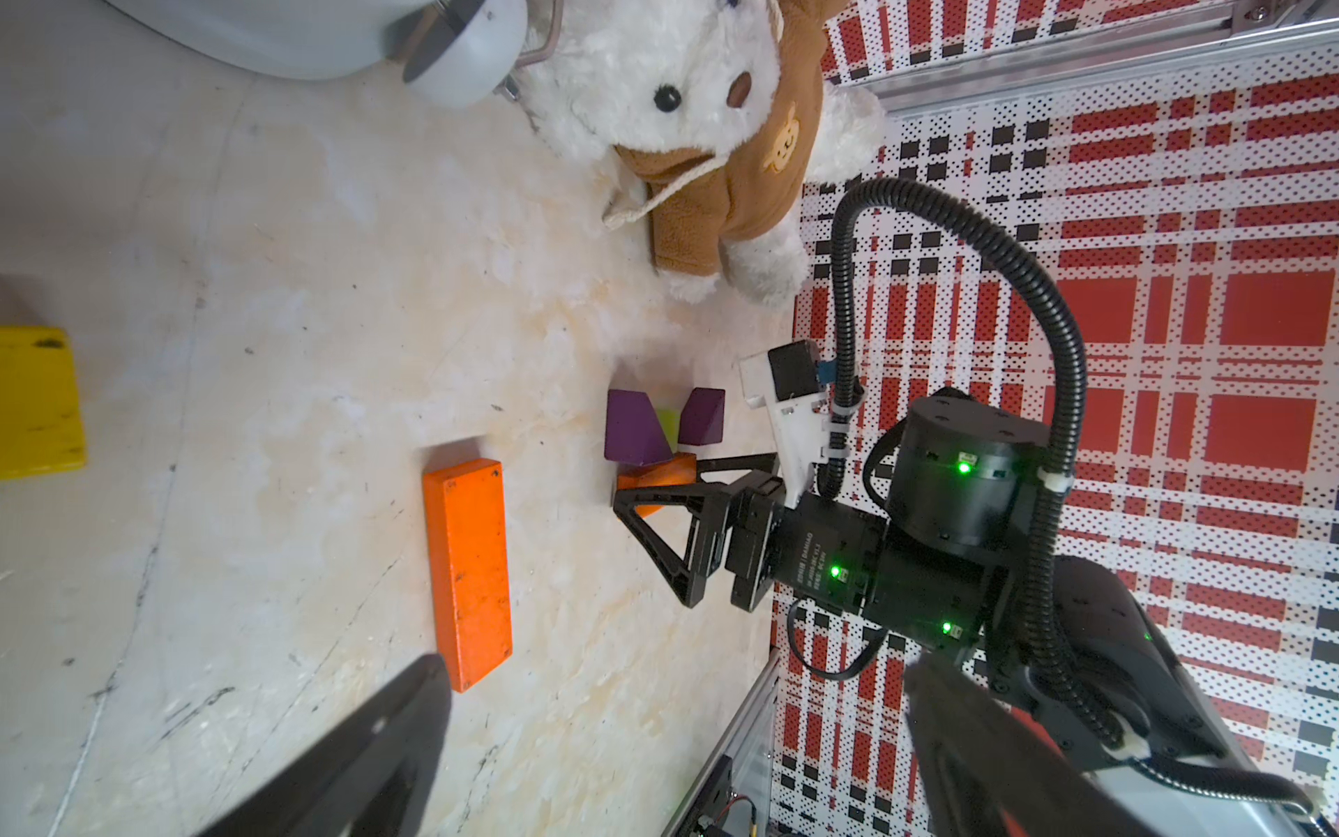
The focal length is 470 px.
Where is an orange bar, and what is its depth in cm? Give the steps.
Location: (462, 492)
Edge pixels: (461, 465), (479, 679)
Size in pixels = √((479 - 461)² + (679 - 465)²) = 215 px
Real size ≈ 9.1 cm
Depth = focal length · real size / size in pixels = 470 · 9.1 / 215 = 19.9 cm
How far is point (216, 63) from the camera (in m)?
0.126
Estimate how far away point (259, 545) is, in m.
0.144
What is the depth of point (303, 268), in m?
0.148
